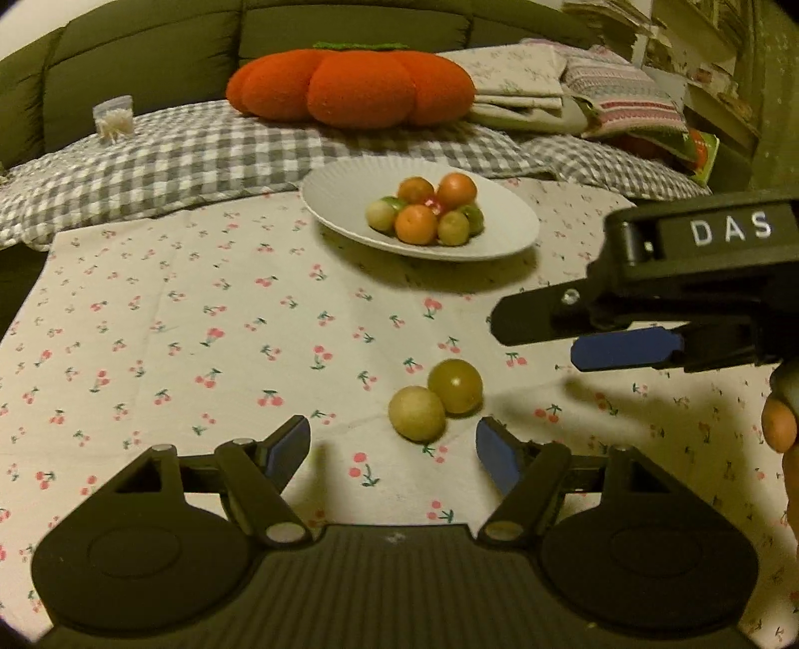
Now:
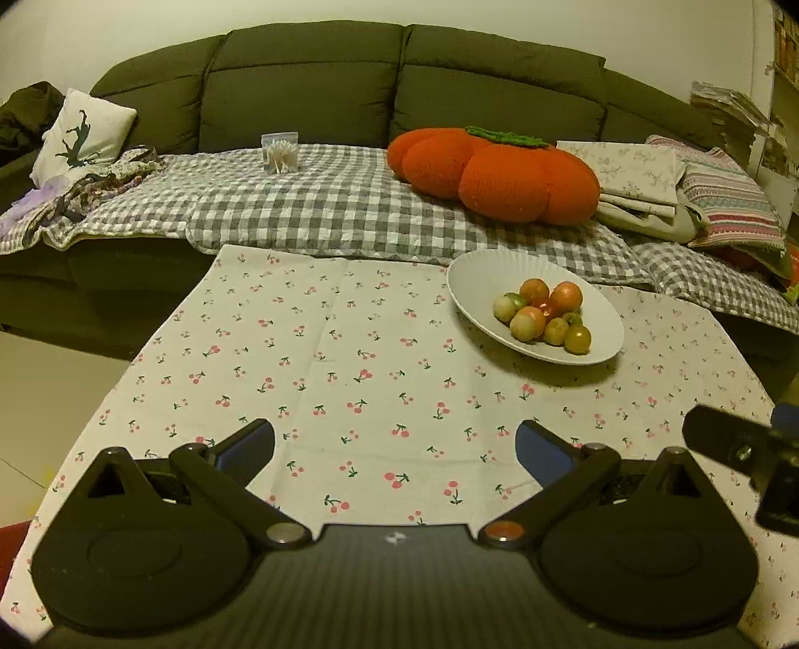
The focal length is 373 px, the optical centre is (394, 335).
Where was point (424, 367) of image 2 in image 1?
[290, 306]
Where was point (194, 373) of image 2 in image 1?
[28, 390]
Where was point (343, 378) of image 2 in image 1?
[188, 346]
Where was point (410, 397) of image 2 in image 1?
[276, 349]
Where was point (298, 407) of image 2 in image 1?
[138, 400]
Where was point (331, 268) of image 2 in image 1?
[172, 224]
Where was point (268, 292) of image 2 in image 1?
[102, 271]
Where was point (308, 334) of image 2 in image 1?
[145, 304]
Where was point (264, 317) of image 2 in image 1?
[98, 300]
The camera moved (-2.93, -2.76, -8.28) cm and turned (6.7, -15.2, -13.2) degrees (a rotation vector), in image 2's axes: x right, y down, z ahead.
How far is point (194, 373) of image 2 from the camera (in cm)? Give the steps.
Same point in image 1: (28, 390)
Lens distortion: too large to triangulate
Estimated depth ≈ 30.6 cm
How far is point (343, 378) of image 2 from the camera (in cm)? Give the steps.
Same point in image 1: (188, 346)
Lens distortion: too large to triangulate
Estimated depth ≈ 32.3 cm
